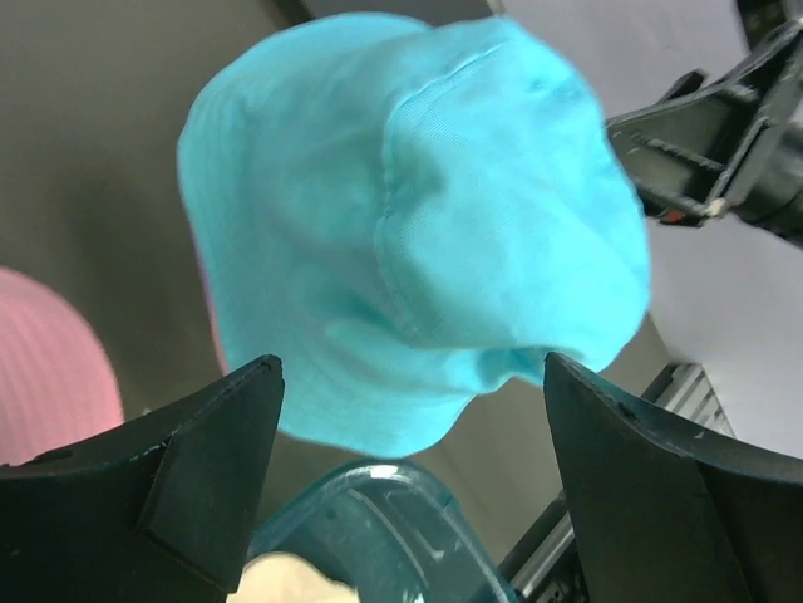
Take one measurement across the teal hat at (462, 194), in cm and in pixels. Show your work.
True size ≈ 19.5 cm
Edge pixels: (211, 299), (604, 135)
Size in pixels = √((604 - 211)² + (299 - 135)²) = 426 px
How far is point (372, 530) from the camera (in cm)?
40.4
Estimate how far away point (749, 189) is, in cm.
25.9
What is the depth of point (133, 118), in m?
0.35
